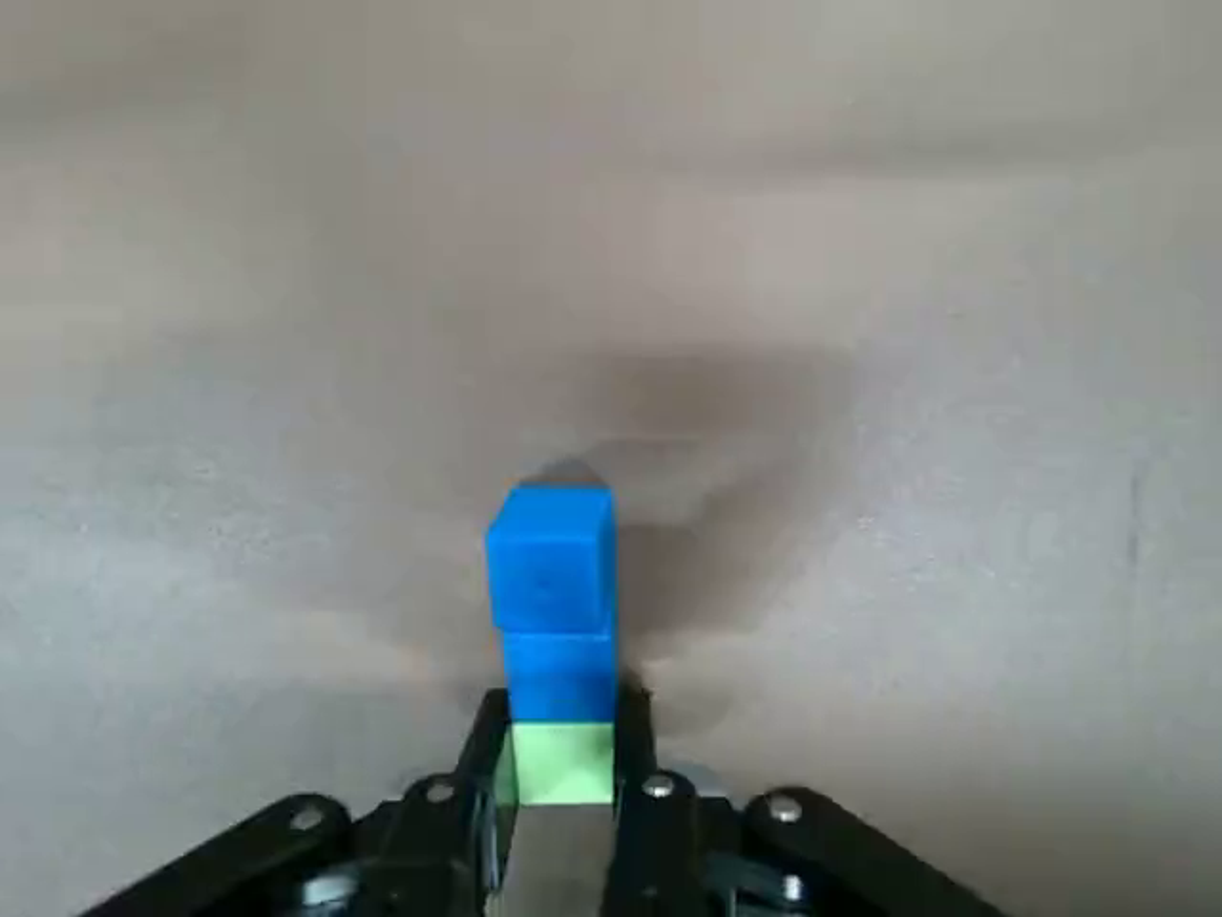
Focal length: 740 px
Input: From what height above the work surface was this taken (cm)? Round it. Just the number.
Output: 13
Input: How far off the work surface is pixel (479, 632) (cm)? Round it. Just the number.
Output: 0
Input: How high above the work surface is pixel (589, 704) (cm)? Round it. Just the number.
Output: 2
